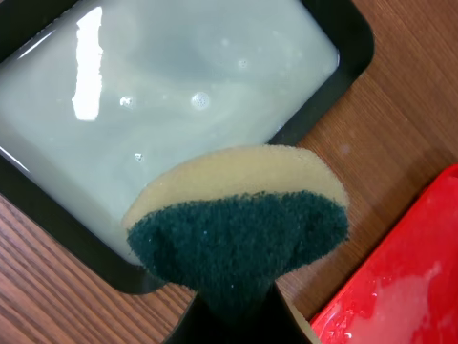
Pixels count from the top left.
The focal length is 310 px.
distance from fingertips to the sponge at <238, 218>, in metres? Around 0.040 metres, I'd say.
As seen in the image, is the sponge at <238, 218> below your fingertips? No.
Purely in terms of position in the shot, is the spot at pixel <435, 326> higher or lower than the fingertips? The spot at pixel <435, 326> is lower in the shot.
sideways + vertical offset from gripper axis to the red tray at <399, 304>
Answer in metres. Move the gripper 0.161 metres to the right and 0.184 metres down.
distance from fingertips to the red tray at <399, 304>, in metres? Around 0.287 metres, I'd say.
